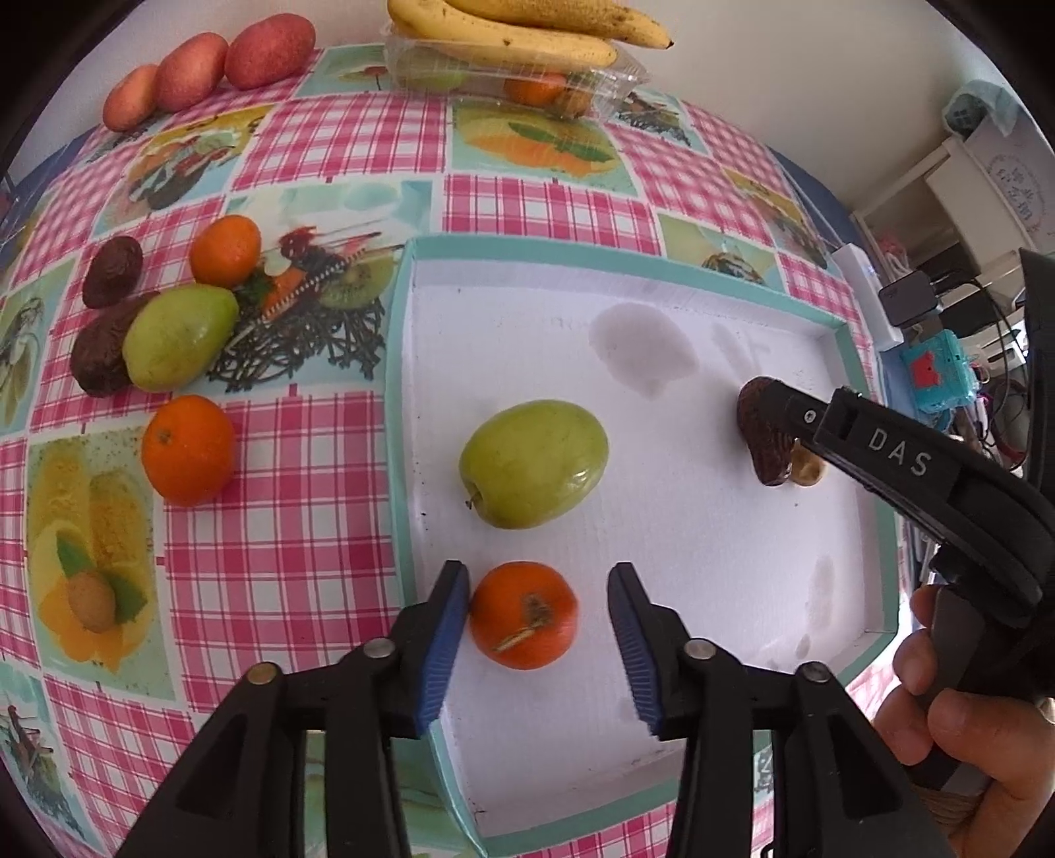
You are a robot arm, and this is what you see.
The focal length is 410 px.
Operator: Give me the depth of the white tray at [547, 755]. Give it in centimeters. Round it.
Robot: 13
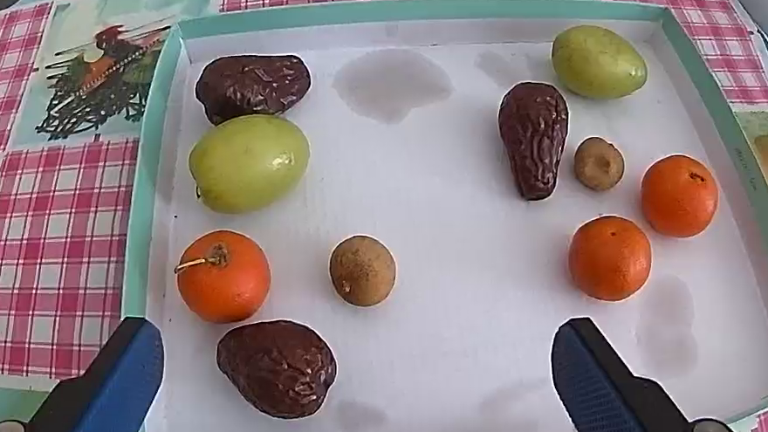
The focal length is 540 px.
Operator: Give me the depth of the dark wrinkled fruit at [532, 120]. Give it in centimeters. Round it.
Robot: 22
